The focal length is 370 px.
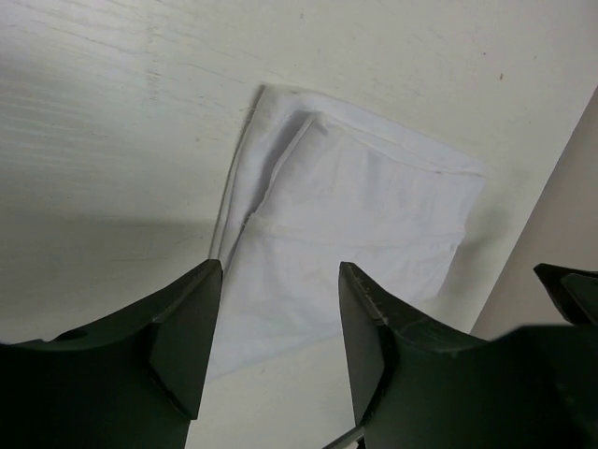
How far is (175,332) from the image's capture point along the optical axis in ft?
0.304

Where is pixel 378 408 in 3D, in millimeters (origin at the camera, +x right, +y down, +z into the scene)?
(19, 39, 80)

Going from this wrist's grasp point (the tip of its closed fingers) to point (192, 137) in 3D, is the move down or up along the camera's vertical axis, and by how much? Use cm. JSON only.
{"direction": "up", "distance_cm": 5.9}

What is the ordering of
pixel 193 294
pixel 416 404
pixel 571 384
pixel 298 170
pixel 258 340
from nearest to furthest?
pixel 571 384, pixel 416 404, pixel 193 294, pixel 298 170, pixel 258 340

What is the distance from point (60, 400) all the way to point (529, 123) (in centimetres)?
53.4

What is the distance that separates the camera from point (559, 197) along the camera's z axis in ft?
2.000

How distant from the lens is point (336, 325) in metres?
0.345

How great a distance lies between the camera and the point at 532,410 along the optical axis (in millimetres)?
34

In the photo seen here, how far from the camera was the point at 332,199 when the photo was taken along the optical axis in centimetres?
24.1

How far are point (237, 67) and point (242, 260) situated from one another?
0.108 meters

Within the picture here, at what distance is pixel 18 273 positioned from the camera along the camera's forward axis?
148 mm

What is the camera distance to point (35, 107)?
12.8 cm

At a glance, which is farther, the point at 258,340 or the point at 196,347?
the point at 258,340

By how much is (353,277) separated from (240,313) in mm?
139

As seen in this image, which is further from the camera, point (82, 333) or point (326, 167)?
point (326, 167)

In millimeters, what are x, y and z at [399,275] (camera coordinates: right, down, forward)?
(110, 48, 374)

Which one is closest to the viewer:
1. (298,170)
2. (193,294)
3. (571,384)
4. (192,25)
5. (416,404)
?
(571,384)

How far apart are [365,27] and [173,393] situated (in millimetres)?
210

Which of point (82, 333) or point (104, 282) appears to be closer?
point (82, 333)

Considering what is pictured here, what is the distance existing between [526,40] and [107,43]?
0.376 meters

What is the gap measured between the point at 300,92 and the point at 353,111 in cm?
4.0

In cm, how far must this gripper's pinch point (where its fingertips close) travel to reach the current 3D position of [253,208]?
7.2

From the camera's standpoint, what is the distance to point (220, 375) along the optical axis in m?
0.262

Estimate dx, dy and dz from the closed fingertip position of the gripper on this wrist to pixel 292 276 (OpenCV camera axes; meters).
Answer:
(0.006, 0.017, 0.104)

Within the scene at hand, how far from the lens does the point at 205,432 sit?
28.3cm

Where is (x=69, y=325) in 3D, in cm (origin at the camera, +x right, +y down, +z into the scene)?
(-10.5, 4.6, 17.2)

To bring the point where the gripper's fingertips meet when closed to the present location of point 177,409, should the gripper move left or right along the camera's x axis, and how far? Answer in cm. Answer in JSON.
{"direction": "left", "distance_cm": 2.5}
